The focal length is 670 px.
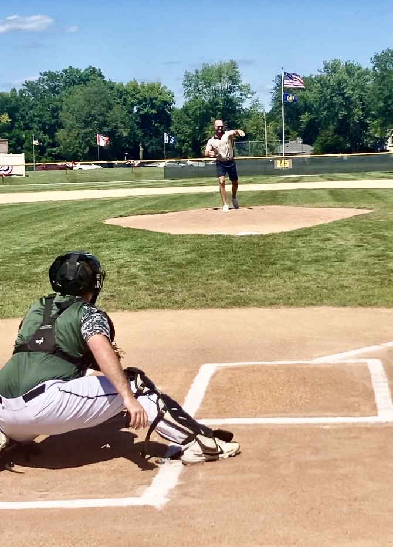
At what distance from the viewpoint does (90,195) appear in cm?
2641

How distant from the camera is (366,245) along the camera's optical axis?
1091 cm

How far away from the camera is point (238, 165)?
41.8 m

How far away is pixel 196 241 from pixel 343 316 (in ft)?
15.8

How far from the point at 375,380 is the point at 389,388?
0.19m

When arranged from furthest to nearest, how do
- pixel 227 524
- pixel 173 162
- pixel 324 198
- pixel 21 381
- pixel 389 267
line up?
pixel 173 162 → pixel 324 198 → pixel 389 267 → pixel 21 381 → pixel 227 524

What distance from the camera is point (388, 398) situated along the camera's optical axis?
4.75 meters

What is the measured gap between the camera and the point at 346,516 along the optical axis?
10.3ft

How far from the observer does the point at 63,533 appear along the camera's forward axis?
3.14 meters

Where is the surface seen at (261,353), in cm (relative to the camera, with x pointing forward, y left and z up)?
(602, -58, -71)

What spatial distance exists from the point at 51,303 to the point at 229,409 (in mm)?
1567

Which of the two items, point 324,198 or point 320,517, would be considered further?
point 324,198

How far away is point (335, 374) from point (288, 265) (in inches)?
177

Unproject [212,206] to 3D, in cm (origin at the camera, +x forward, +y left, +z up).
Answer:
(1714, -40, 170)

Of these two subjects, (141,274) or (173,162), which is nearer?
(141,274)

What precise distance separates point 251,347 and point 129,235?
6.94 meters

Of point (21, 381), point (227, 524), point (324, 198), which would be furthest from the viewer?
point (324, 198)

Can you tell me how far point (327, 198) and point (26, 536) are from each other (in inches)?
639

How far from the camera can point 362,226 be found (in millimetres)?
12594

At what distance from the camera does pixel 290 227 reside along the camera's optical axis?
12773 mm

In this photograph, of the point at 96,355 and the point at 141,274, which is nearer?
the point at 96,355

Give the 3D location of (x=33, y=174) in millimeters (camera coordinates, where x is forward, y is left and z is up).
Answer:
(54312, 13202, 8064)

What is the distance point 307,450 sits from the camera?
3949mm
